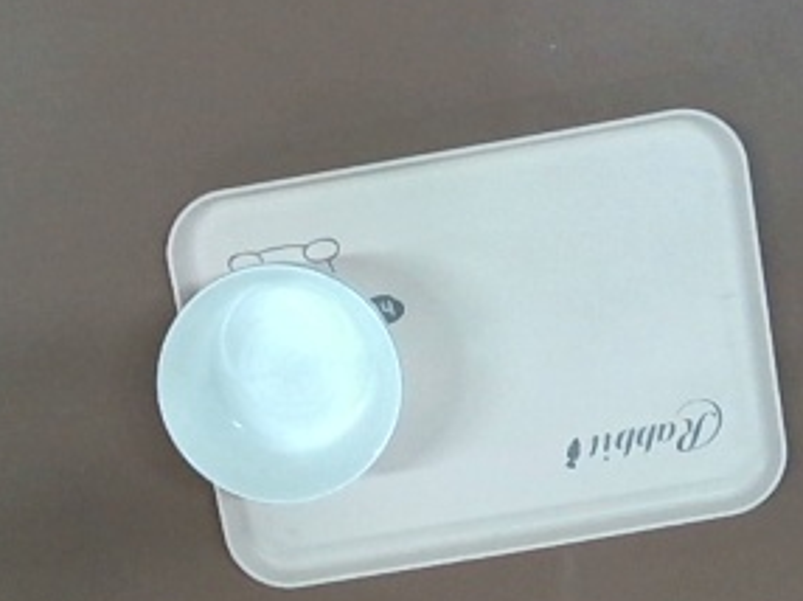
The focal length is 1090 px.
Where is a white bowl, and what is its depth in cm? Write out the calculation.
Position in the image: (279, 366)
Endpoints: (158, 383), (400, 383)
Apparent span = 400 - 158 = 242 px
Physical span: about 11.8 cm
Distance = focal length * physical span / apparent span = 1090 * 11.8 / 242 = 53.1 cm
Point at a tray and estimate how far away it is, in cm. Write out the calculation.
Position in the image: (565, 282)
Endpoints: (447, 153), (517, 549)
Apparent span = sqrt((517 - 447)^2 + (549 - 153)^2) = 402 px
Physical span: about 21.8 cm
Distance = focal length * physical span / apparent span = 1090 * 21.8 / 402 = 59.1 cm
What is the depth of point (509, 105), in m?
0.567
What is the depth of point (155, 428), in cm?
59.1
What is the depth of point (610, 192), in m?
0.569
